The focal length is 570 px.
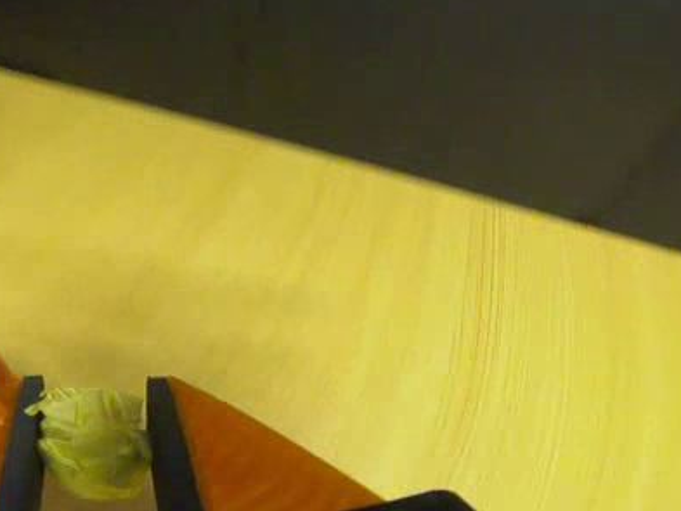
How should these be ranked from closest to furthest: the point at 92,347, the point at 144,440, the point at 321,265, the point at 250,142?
the point at 144,440
the point at 92,347
the point at 321,265
the point at 250,142

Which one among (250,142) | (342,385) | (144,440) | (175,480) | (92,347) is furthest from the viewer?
(250,142)

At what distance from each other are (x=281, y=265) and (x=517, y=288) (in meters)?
0.203

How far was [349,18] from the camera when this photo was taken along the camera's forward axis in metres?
0.378

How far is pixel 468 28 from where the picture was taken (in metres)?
0.370

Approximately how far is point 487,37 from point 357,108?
13.2 cm

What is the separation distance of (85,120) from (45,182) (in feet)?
0.313

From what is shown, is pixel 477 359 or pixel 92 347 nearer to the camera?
pixel 92 347

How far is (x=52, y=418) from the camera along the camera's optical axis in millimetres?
114

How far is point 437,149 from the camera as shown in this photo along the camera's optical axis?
0.474 metres

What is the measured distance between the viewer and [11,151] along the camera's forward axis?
0.378m

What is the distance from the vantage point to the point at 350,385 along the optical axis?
35.4cm

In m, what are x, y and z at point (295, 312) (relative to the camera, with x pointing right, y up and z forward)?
(-0.029, -0.043, 0.377)

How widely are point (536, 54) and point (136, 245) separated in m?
0.335

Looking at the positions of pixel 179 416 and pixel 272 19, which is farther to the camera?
pixel 272 19

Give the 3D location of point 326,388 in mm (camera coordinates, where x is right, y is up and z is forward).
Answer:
(-3, -95, 347)

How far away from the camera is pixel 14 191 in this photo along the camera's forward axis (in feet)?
1.164

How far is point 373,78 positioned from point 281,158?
0.386 ft

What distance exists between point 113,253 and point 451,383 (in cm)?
25.7

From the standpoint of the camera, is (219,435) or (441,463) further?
(441,463)

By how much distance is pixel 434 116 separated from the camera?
445 mm

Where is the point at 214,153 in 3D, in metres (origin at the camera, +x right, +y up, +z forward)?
(-0.107, 0.099, 0.458)

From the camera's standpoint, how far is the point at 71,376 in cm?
28.2
